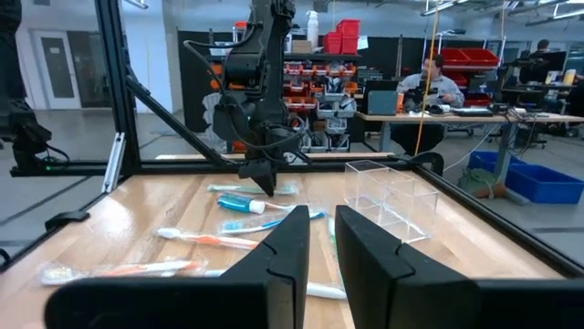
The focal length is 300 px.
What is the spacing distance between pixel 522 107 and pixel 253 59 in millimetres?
3239

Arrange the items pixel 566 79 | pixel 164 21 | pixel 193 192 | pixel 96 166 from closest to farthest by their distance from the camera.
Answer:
pixel 193 192 < pixel 96 166 < pixel 566 79 < pixel 164 21

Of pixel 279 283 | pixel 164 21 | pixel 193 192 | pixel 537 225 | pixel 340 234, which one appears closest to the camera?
pixel 279 283

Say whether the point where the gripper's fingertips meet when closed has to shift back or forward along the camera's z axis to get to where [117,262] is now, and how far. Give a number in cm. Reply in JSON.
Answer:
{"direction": "forward", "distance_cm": 28.1}

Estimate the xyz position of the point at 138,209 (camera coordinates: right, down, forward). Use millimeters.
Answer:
(-288, 78, 544)

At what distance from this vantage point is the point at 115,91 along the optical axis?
2.136 feet

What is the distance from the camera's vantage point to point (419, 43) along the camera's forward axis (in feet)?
15.988

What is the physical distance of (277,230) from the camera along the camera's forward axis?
81 mm

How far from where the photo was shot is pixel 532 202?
2.605 metres

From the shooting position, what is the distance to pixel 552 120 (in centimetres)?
233.0

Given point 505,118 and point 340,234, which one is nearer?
point 340,234

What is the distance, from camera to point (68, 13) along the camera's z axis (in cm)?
415.7

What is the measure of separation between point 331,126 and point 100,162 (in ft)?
6.612

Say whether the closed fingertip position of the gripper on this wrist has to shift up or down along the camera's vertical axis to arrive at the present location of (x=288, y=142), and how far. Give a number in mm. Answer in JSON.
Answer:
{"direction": "up", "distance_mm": 66}

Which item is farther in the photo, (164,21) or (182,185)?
(164,21)

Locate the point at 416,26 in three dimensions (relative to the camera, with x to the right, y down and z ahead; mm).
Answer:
(2023, -2325, 4805)

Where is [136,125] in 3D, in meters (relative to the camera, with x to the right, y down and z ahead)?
(-0.384, -0.103, 0.717)

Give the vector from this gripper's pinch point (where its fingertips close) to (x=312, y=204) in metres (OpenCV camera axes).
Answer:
(0.027, 0.053, 0.468)

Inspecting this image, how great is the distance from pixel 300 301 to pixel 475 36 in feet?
19.286

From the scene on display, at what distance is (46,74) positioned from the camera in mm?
4322

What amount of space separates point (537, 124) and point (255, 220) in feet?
10.098

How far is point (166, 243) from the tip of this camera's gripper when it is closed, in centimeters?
39.6

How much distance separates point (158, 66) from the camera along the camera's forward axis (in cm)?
452.7

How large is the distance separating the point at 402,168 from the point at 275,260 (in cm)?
77.2

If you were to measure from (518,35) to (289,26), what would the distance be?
555.6cm

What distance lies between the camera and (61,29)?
4196 mm
